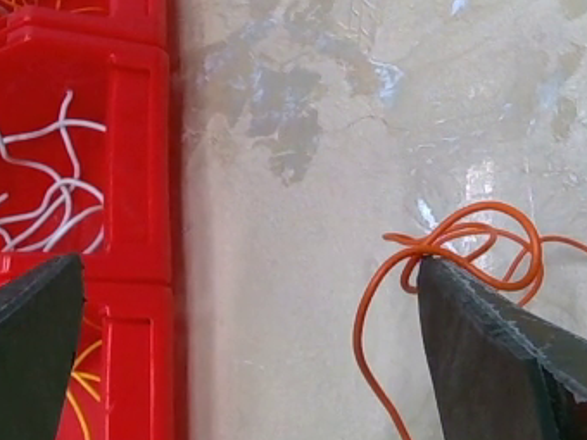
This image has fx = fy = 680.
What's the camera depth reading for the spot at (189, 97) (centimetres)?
35.2cm

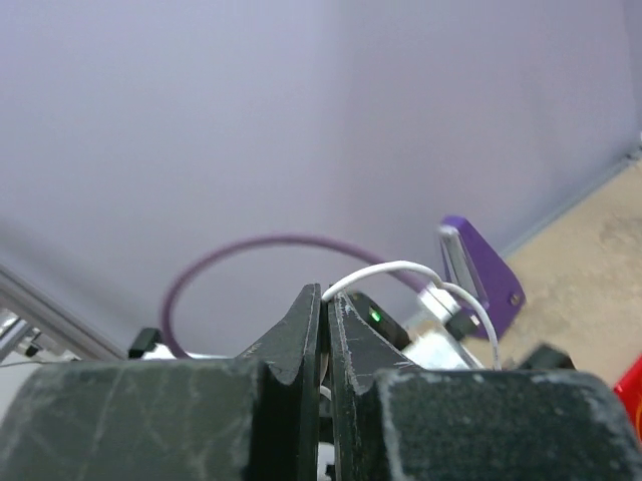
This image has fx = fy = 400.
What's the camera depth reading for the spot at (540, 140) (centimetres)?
73.5cm

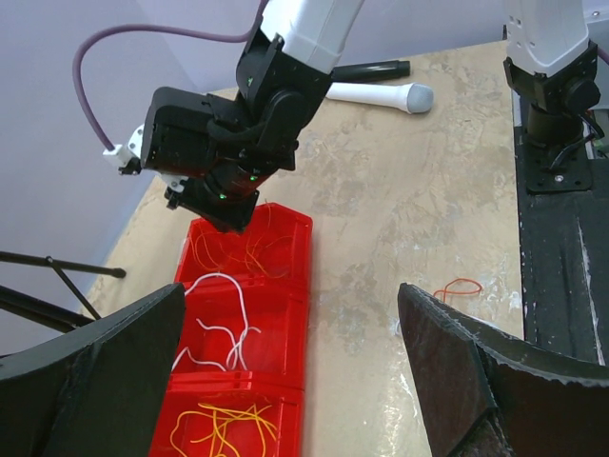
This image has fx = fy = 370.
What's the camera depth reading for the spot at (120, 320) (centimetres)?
10.2cm

